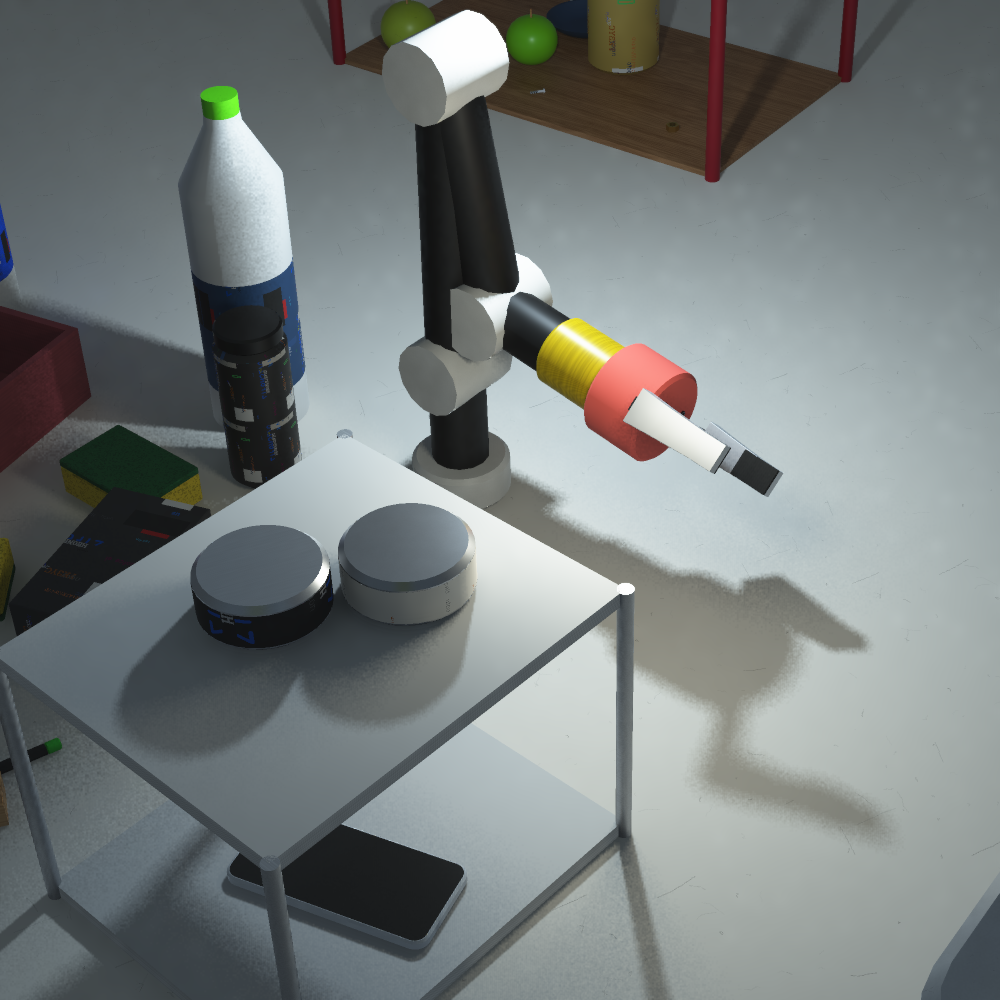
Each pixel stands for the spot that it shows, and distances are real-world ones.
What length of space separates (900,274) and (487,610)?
868mm

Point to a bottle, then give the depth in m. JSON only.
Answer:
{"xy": [238, 233], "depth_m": 1.575}

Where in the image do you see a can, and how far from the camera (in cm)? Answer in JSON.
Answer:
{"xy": [407, 564], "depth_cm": 115.0}

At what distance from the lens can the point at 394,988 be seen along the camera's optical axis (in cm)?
120.3

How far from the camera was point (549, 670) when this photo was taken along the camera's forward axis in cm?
144.6

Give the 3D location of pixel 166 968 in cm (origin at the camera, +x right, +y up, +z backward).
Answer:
(-21.4, -30.1, -122.1)

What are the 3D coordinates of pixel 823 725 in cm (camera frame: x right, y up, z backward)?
(23.7, -16.5, -139.0)

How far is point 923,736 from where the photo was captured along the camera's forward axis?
1.378 metres

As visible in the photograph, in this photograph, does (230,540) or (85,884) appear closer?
(230,540)

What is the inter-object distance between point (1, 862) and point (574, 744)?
1.349ft

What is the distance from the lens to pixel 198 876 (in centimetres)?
128.1

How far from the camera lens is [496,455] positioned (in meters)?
1.606

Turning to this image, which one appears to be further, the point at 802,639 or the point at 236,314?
the point at 236,314

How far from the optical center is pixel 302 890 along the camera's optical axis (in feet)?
4.127

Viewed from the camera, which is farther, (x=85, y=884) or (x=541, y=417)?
(x=541, y=417)

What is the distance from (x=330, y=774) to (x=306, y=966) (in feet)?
0.708

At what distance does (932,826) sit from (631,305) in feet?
2.304

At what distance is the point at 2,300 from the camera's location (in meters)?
1.860

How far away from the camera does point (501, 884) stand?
126.7 centimetres
